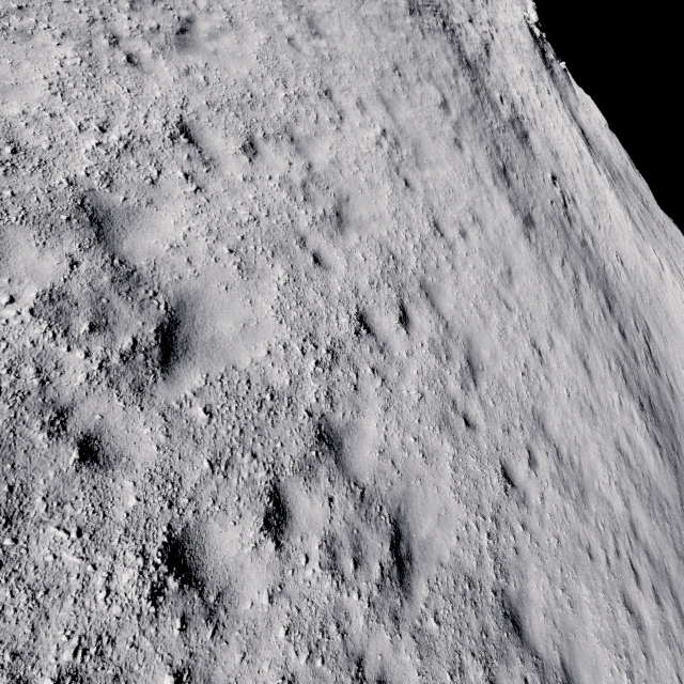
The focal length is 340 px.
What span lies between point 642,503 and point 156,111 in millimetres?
14471

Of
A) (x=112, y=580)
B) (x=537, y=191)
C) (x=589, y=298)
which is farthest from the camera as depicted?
(x=537, y=191)

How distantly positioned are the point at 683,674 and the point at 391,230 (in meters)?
11.6

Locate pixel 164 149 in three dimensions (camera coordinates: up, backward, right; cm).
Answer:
(284, -504, -262)

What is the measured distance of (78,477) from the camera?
10.2 ft

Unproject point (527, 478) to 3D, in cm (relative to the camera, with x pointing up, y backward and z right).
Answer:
(-277, -695, 377)

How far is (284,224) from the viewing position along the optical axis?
5.80 m

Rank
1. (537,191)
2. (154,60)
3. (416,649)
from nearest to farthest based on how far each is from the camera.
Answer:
(416,649) → (154,60) → (537,191)

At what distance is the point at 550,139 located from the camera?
19031 mm

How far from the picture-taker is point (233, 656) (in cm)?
322

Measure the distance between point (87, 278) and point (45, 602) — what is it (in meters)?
3.04

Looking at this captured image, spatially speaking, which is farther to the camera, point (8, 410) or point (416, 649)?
point (416, 649)

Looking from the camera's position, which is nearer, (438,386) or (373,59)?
(438,386)

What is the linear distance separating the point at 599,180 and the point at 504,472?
25259mm

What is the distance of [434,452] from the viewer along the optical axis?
227 inches

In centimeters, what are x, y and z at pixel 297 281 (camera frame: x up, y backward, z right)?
(97, -551, -71)

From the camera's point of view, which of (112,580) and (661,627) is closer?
(112,580)

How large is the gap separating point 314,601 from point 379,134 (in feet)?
31.3

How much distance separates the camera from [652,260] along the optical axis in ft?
76.3

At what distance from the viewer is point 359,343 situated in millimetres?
5746

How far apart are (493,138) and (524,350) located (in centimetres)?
927

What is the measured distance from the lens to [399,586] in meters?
4.48

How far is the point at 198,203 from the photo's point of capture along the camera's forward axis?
5008 mm
